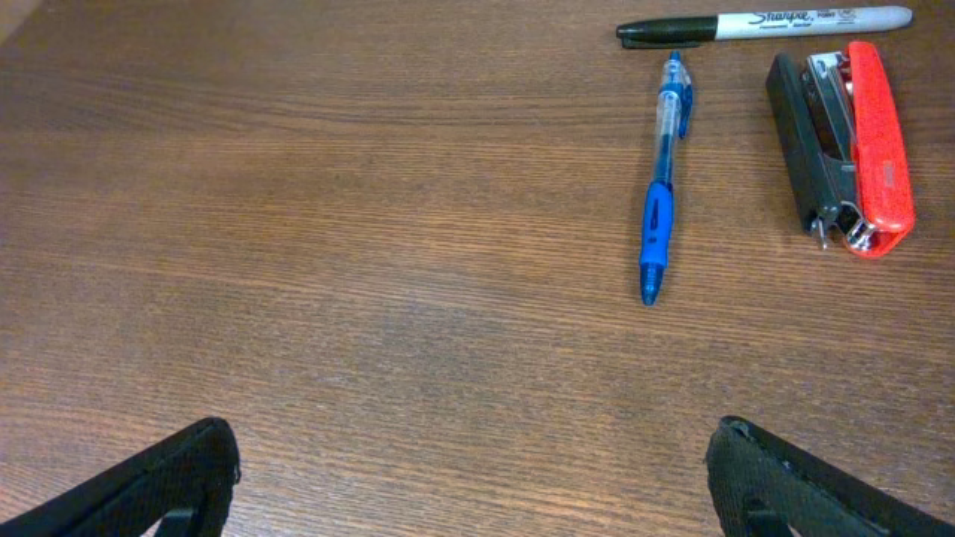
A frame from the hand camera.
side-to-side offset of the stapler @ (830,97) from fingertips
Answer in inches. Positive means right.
5.9
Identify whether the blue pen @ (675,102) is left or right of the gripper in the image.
right
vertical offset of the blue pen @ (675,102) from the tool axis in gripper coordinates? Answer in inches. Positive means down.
-1.7
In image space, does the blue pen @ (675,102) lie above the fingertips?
yes
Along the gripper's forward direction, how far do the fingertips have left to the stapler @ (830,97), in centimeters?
14.7
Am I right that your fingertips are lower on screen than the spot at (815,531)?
no
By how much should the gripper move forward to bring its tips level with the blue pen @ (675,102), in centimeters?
17.4
